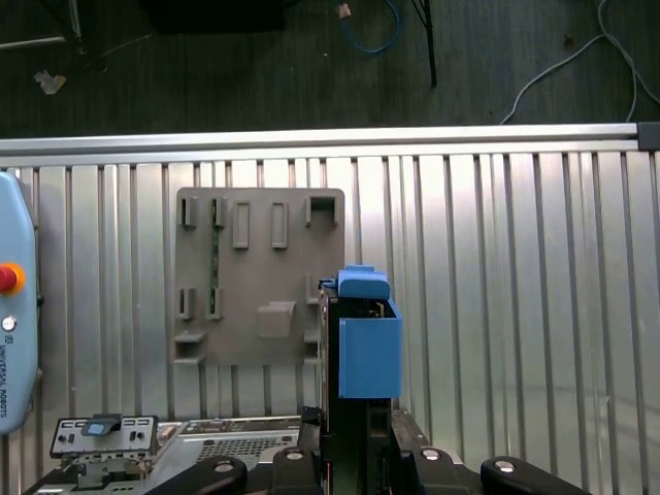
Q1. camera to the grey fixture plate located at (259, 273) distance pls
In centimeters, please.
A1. about 49.9 centimeters

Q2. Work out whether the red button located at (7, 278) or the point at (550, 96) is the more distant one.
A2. the point at (550, 96)

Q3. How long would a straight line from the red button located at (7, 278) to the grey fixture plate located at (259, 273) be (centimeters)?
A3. about 27.2 centimeters

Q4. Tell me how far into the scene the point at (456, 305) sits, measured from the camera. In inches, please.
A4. about 20.4 inches

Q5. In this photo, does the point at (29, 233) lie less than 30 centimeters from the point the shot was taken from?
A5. no

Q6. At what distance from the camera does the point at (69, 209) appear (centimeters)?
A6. about 50.2 centimeters

